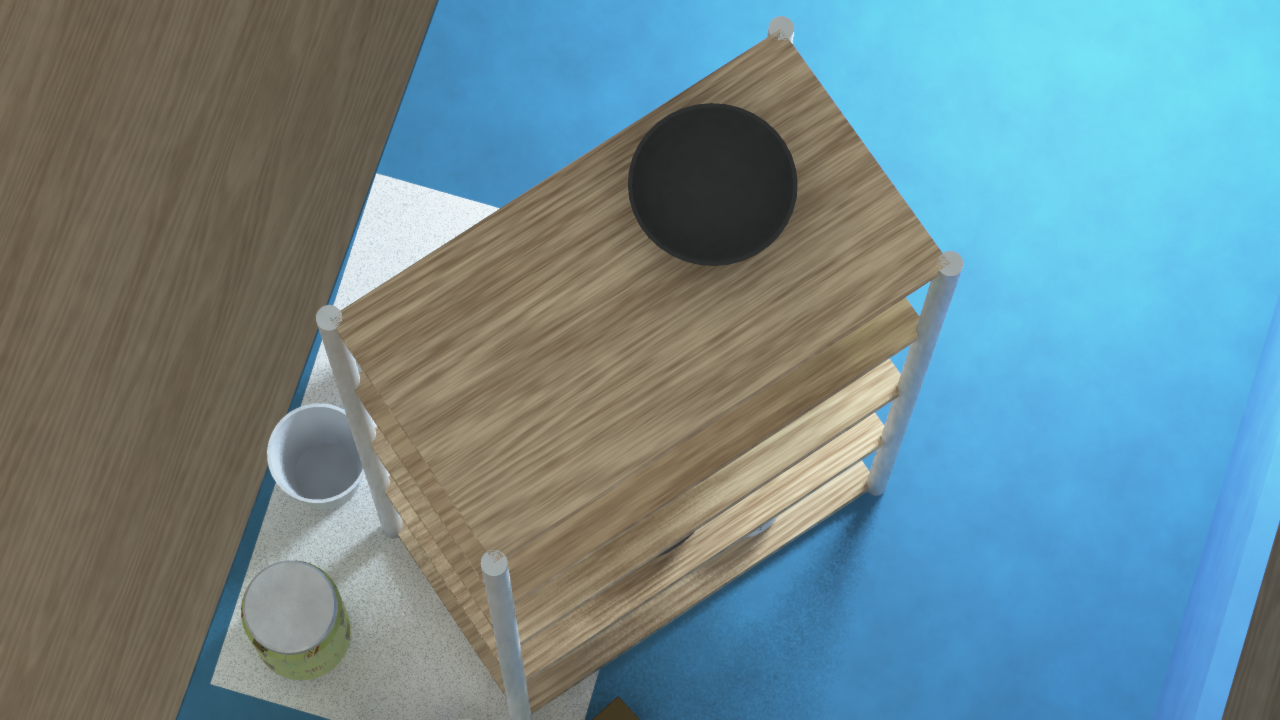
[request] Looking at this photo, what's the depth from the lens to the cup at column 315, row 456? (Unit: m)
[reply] 3.21m.
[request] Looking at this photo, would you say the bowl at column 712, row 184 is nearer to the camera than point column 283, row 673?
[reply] Yep.
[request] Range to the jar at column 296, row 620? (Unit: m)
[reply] 3.04m.
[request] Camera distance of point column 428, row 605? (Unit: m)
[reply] 3.18m.
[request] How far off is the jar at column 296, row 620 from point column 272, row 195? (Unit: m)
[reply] 1.04m.
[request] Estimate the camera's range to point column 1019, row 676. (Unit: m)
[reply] 3.17m.
